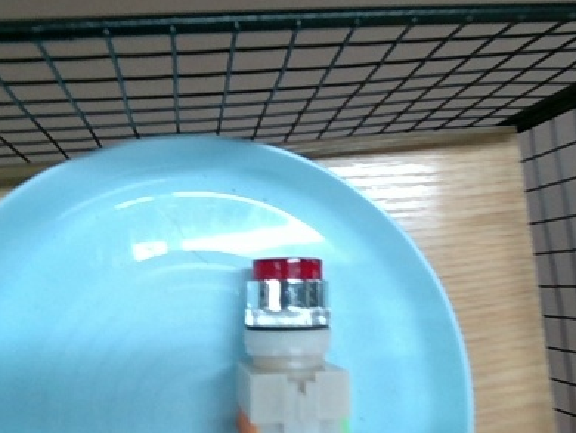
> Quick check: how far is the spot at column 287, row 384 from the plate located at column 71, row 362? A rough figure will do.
0.08 m
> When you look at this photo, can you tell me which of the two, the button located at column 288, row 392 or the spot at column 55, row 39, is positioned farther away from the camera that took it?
The button located at column 288, row 392
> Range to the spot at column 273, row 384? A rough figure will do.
0.19 m
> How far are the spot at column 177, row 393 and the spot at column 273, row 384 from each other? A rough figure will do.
0.05 m
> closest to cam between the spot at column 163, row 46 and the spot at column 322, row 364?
The spot at column 322, row 364
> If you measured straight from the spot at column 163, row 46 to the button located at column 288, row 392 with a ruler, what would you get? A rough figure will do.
0.20 m
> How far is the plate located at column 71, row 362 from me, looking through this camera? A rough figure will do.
0.21 m
